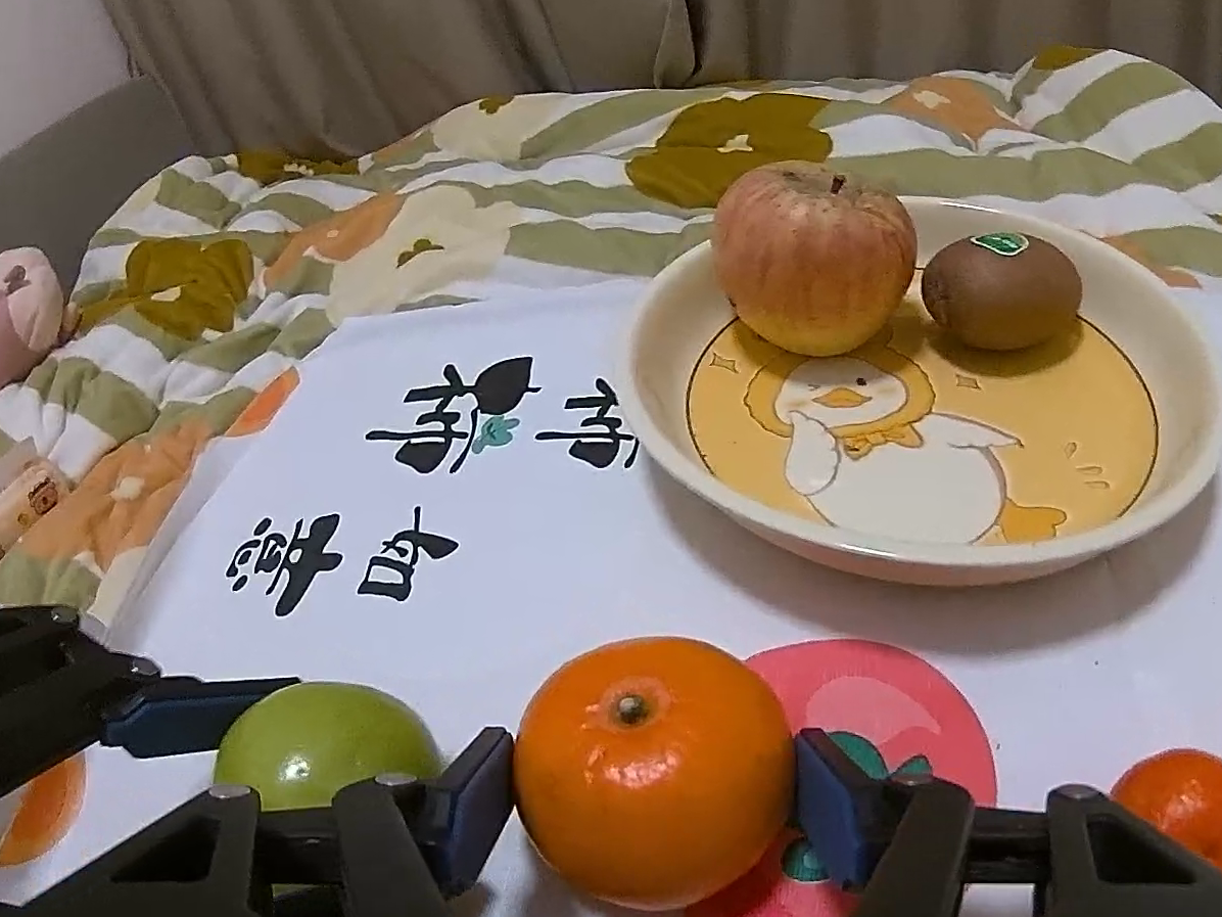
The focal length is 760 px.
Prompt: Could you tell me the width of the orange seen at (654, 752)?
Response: 4.9 centimetres

